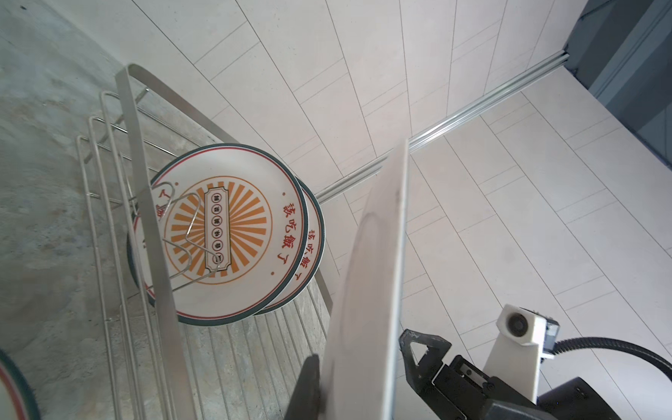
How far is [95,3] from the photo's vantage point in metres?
0.351

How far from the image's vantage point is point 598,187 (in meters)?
0.708

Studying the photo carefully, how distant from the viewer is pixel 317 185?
2.992 feet

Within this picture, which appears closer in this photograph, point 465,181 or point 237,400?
point 237,400

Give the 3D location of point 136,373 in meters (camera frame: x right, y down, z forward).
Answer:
(-0.176, 0.135, 0.211)

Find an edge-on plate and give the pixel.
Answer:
(372, 280)

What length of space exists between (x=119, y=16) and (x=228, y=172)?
30.8cm

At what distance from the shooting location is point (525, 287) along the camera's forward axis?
68.6cm

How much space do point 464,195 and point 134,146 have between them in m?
0.829

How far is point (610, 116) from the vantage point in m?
0.754

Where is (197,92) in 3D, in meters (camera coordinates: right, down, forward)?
(-0.271, -0.215, 0.498)

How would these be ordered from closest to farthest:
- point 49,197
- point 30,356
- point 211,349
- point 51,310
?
point 30,356 < point 51,310 < point 49,197 < point 211,349

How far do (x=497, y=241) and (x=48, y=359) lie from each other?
877 millimetres

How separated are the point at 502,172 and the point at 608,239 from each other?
28.4 centimetres

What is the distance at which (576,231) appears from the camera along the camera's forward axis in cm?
69.1

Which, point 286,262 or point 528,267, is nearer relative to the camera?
point 286,262

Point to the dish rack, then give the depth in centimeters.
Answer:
(134, 138), 18.9 centimeters

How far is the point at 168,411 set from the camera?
6.3cm

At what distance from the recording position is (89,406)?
0.566ft
